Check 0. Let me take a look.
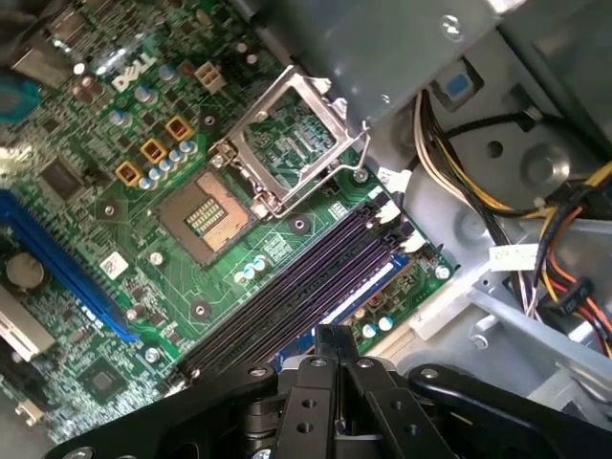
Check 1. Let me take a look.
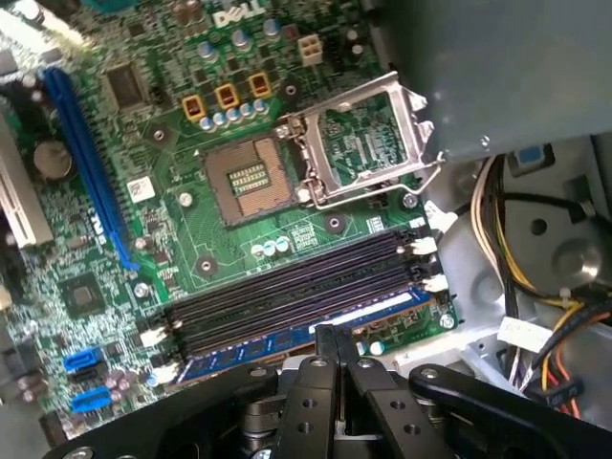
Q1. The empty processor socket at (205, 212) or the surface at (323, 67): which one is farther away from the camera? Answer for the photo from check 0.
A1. The empty processor socket at (205, 212) is deeper.

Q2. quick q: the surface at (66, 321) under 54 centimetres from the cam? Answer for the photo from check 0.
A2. yep

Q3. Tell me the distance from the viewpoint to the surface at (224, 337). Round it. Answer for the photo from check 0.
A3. Its depth is about 21 centimetres.

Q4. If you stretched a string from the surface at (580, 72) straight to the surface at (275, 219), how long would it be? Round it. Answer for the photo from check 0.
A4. I get 17 centimetres.

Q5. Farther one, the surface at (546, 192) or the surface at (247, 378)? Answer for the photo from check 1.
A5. The more distant is the surface at (546, 192).

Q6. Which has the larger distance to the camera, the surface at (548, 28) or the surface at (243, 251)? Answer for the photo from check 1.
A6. Probably the surface at (243, 251).

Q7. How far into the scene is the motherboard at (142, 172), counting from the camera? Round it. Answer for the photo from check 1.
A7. I'd say 20 centimetres.

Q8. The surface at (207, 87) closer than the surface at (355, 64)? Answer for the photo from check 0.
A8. nope

